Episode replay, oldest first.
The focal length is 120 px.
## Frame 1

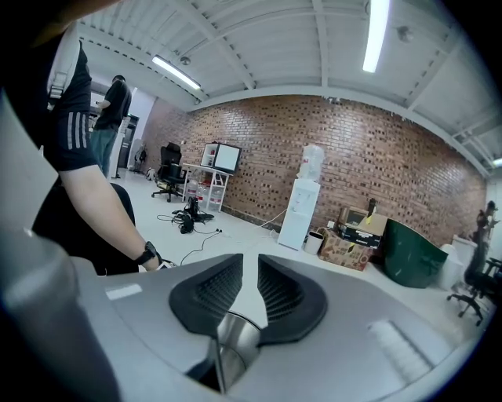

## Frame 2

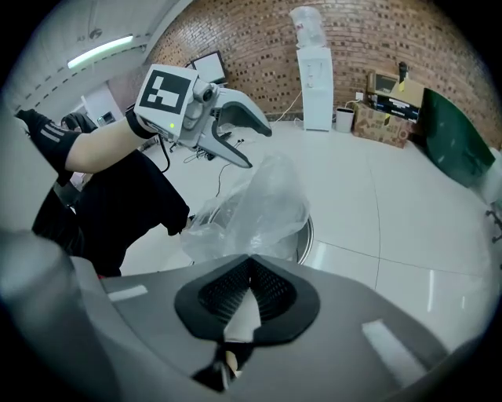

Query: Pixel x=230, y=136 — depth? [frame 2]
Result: The camera is 1.60 meters from pixel x=230, y=136.
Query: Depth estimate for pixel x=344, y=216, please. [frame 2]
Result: Estimated at 0.49 meters.
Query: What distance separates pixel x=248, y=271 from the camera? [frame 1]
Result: 0.81 meters or so.
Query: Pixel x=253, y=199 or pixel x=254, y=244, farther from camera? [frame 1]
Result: pixel x=253, y=199
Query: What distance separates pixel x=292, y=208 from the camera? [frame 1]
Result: It's about 1.34 meters away.
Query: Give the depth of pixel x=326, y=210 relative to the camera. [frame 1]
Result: The depth is 1.50 meters.
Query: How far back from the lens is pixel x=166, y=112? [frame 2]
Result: 0.11 meters, roughly.
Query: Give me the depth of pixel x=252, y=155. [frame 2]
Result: It's about 1.04 meters away.
